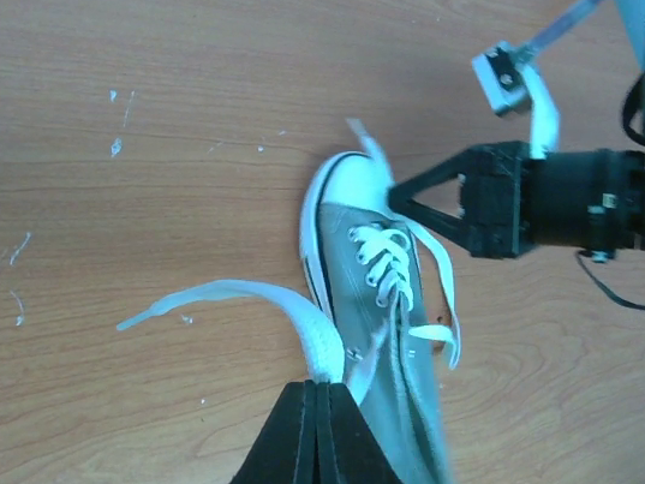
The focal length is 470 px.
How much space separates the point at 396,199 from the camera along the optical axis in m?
0.341

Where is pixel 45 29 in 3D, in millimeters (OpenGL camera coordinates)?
(-184, 141, -305)

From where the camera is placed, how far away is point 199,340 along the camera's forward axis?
0.957ft

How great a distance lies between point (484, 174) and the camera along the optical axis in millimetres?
272

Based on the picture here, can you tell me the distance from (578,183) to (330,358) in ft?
0.697

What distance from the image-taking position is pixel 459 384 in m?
0.369

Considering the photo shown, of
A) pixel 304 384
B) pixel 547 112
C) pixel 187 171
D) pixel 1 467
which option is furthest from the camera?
pixel 187 171

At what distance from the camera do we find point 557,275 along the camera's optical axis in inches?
17.95

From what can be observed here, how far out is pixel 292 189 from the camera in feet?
1.158

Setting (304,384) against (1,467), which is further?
(1,467)

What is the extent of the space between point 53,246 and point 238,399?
14.4cm

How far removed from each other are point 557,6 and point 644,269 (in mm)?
348

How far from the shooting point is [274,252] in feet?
1.088

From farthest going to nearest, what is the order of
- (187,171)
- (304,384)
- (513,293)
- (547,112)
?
(513,293) → (187,171) → (547,112) → (304,384)

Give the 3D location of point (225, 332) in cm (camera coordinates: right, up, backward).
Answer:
(-6.2, -5.8, -30.0)

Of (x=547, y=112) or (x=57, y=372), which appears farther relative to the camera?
(x=547, y=112)

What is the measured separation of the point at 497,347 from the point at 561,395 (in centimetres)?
8.0

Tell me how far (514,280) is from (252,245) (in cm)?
24.7

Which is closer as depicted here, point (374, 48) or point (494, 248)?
point (494, 248)

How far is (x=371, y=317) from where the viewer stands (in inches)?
12.10

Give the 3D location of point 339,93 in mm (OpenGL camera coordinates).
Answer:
(14, 127, -401)

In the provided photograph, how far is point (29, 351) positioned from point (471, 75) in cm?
45.5

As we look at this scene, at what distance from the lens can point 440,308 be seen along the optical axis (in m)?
0.382
